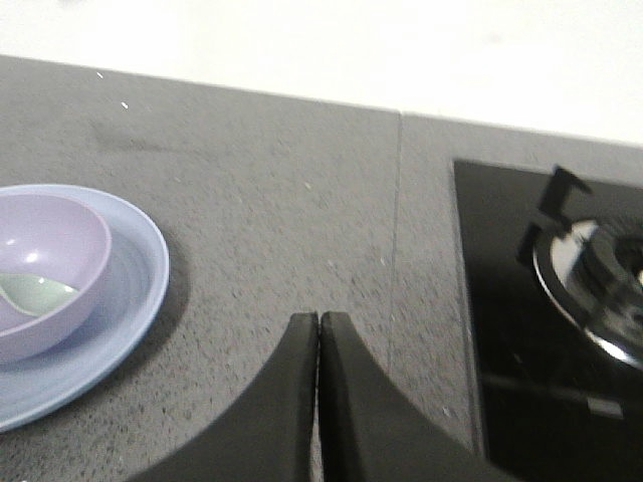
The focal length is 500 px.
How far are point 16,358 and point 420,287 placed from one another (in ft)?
0.922

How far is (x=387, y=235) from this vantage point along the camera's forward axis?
45.2cm

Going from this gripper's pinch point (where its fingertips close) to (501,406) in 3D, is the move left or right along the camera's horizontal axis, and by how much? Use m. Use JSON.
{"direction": "right", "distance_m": 0.117}

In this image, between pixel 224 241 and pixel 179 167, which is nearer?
pixel 224 241

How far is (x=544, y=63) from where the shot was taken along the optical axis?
23.31 inches

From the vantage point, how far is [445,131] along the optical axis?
617 millimetres

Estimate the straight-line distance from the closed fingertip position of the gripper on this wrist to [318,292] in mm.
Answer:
270

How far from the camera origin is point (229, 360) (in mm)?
336

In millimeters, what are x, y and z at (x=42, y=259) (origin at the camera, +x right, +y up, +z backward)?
(-209, -27, -377)

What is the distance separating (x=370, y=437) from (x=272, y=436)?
0.043 ft

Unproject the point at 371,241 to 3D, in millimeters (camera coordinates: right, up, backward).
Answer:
(45, -15, -443)

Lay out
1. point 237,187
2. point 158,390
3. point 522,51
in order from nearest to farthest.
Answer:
point 158,390, point 237,187, point 522,51

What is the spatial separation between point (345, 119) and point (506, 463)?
432mm

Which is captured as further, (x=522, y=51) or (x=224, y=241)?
(x=522, y=51)

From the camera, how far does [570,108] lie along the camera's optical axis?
616mm

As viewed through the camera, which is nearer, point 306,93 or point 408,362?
point 408,362

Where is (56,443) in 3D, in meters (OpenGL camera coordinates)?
(-0.150, -0.125, -0.284)

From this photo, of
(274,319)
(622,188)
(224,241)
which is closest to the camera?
(274,319)

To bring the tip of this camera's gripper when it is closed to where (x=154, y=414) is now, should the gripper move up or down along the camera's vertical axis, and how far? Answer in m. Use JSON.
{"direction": "down", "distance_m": 0.085}

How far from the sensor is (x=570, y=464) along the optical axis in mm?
297

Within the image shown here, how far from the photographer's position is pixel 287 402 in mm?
78

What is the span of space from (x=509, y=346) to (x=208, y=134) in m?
0.389

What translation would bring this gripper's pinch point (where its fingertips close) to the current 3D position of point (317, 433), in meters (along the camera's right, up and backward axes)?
(-0.002, -0.082, -0.148)

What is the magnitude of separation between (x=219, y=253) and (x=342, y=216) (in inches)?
4.76

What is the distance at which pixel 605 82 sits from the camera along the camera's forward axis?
59.2cm

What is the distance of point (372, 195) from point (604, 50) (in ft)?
1.078

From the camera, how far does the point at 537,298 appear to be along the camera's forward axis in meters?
0.401
